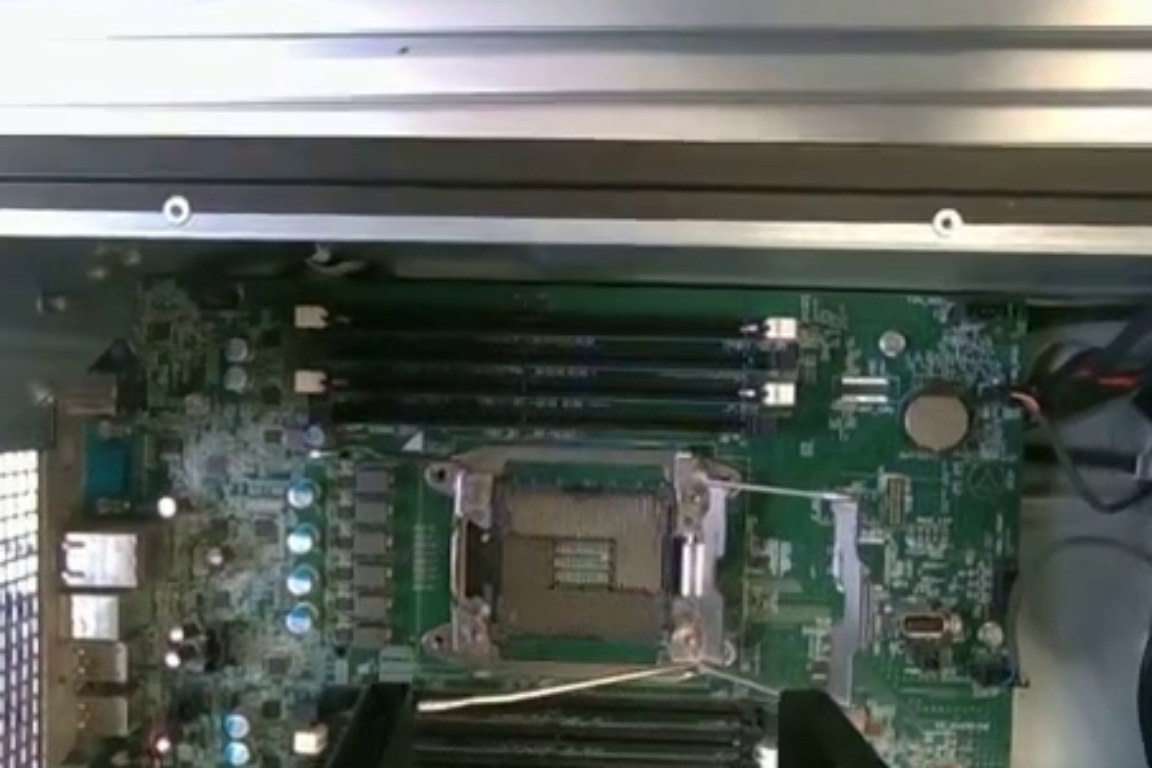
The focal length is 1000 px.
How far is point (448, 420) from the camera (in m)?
0.33
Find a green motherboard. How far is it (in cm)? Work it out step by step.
Pixel: (466, 492)
Edges: (125, 620), (1005, 642)
Apparent span = √((1005 - 125)² + (642 - 620)²) = 880 px
Real span ≈ 28.6 cm
Distance = focal length × real span / apparent span = 1000 × 28.6 / 880 = 32.5 cm
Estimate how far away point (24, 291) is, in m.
0.23
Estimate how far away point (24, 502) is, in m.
0.29
